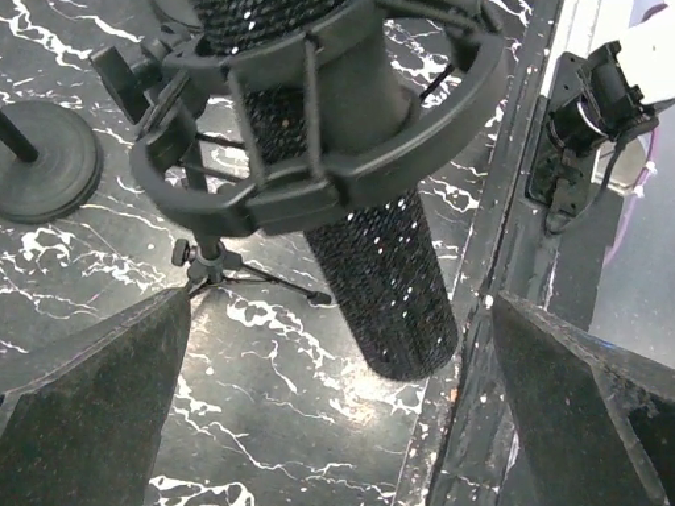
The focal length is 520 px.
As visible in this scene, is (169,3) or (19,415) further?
(169,3)

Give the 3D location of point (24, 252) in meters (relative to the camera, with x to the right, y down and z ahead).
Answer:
(-0.278, -0.001, 0.460)

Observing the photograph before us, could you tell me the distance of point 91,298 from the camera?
462mm

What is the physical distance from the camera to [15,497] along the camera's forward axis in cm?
7.3

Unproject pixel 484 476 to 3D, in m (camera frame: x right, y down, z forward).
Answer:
(0.141, 0.213, 0.493)

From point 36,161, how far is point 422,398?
41.5 cm

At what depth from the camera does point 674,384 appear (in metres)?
0.081

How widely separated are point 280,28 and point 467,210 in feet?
1.520

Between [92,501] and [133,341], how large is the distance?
0.103ft

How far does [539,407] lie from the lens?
0.113m

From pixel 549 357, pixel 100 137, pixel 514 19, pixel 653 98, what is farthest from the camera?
pixel 514 19

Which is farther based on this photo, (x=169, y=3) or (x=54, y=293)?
(x=169, y=3)

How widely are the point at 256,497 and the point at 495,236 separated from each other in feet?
1.132

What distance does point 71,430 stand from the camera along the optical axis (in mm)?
87

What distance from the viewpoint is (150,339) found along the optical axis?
0.122 metres

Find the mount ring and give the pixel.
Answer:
[331,171]

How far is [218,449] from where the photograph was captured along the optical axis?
45.4 centimetres

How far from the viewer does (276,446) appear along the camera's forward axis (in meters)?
0.463
